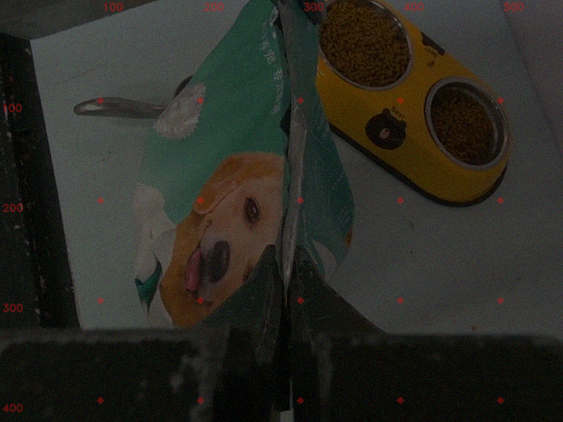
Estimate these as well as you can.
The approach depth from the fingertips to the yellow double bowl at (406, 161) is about 310 millimeters.
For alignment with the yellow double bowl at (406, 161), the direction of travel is right.
